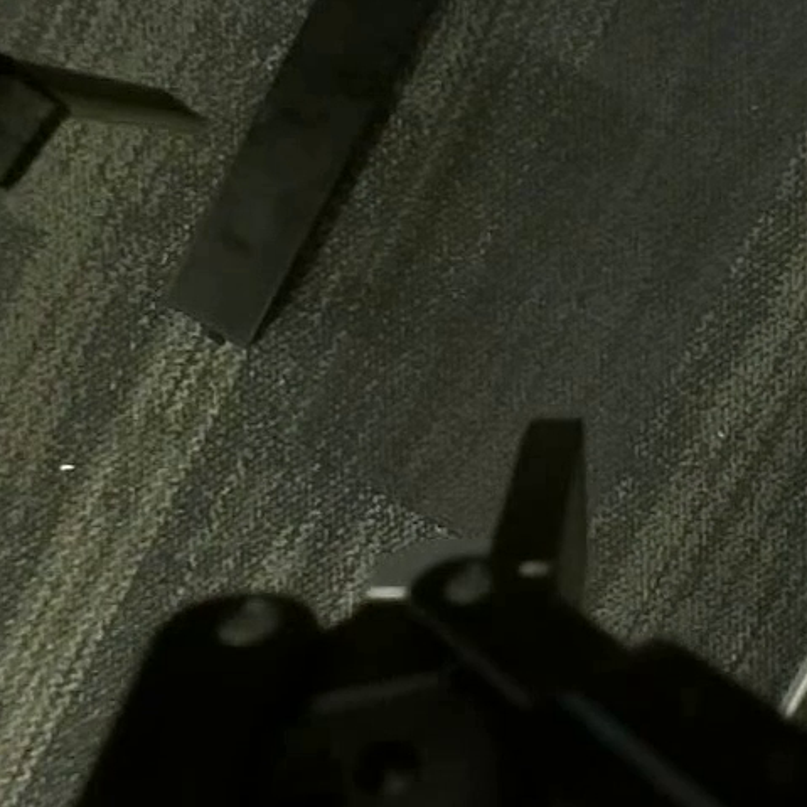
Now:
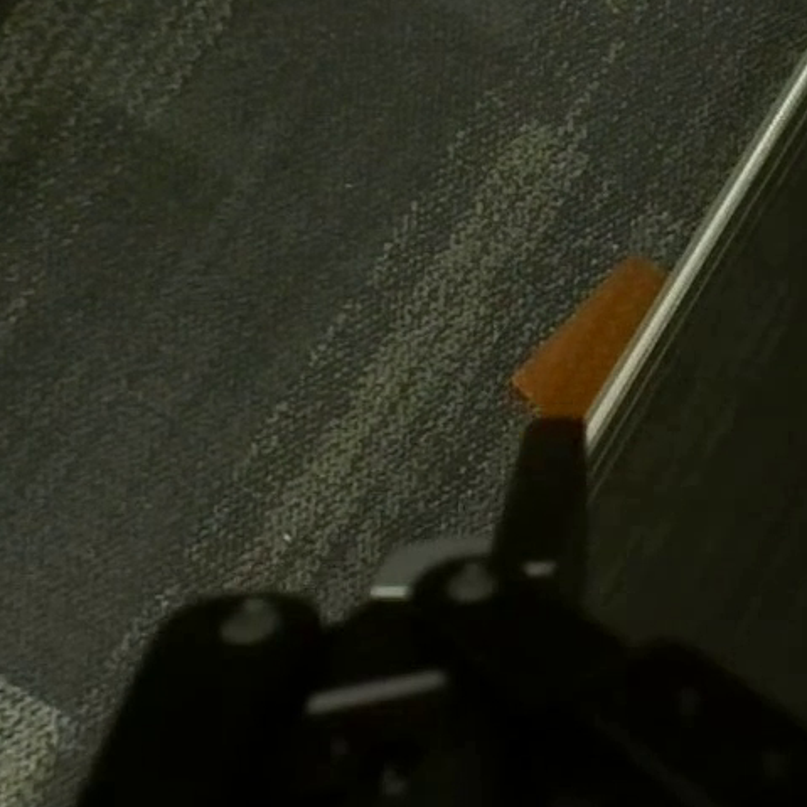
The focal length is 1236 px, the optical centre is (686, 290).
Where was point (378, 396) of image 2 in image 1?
[794, 303]
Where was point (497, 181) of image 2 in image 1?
out of view
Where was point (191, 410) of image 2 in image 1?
[632, 322]
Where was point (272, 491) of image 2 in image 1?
[706, 392]
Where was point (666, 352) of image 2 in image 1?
out of view
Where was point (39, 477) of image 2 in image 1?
[514, 385]
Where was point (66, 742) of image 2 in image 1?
hidden
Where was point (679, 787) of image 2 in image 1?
on the gripper
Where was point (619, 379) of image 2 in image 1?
out of view
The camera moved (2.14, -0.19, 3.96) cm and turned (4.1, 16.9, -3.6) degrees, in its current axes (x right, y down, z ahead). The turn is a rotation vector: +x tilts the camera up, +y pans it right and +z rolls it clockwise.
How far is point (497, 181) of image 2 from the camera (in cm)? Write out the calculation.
Match in image 1: out of view, so can't triangulate
Estimated depth ≈ 86.0 cm
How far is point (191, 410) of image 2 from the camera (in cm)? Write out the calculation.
Match in image 1: (632, 322)
Lens distortion: small
Corrected for the turn = (632, 322) rotated by (-4.1, -16.9, 3.6) degrees = (245, 400)
Disparity in x = 245 − 191 = 54 px
Pixels from centre = 245 − 686 = -441 px
Depth = (focal length × move right − pixels from centre × move ahead) ÷ disparity = (1236 × 2.14 − (-441) × 3.96) ÷ 54 = (2645.04 − (-1746.36)) ÷ 54 = 4391.4 ÷ 54 = 81.3 cm
